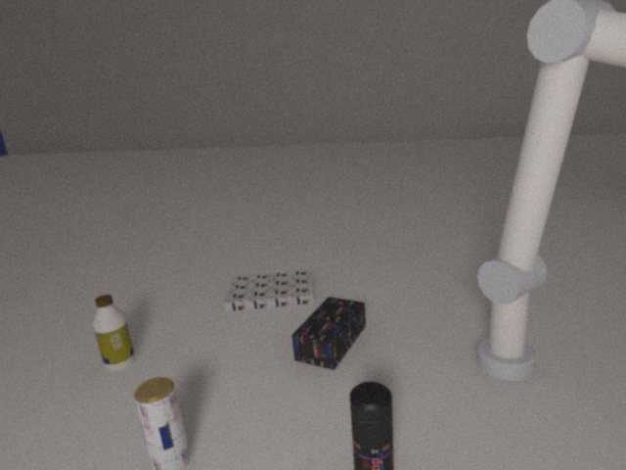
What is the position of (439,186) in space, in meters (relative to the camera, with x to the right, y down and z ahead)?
(0.588, -0.225, 2.070)

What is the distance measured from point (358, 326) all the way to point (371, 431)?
378 millimetres

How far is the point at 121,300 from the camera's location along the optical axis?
118.4cm

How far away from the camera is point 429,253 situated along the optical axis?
132.2cm

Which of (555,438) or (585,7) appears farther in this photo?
(555,438)

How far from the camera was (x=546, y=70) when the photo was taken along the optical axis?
1.930ft

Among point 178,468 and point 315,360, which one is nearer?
point 178,468

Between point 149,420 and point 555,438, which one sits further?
point 555,438

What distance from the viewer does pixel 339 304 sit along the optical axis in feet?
3.096

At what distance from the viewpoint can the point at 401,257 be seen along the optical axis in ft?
4.301

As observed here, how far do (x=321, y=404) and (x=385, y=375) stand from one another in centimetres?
13.4

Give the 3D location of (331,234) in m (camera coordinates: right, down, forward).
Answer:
(0.063, -0.002, 1.551)

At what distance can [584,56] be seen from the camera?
22.21 inches

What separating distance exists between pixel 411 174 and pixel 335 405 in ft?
5.882

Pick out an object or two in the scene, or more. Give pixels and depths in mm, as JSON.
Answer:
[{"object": "can", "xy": [372, 426], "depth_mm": 544}, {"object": "box", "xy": [329, 332], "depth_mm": 841}, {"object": "bottle", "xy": [112, 335], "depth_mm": 856}, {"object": "book", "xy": [269, 291], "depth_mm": 1108}]

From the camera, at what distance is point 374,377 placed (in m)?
0.798

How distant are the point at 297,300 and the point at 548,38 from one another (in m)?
0.733

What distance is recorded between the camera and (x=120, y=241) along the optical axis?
166.6 cm
